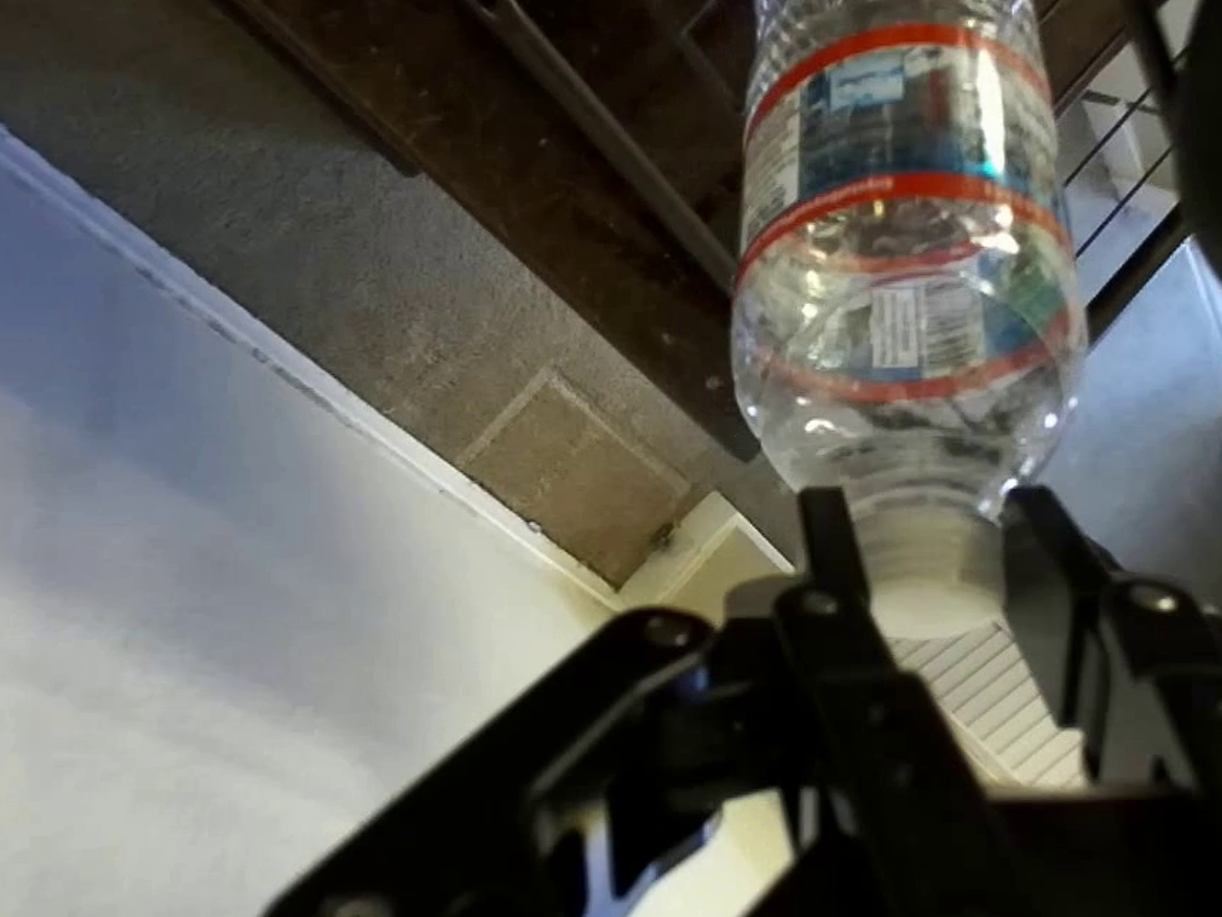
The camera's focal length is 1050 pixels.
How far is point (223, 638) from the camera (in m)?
0.550
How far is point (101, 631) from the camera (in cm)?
46.8
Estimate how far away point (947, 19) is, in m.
0.191
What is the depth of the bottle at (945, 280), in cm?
18.1
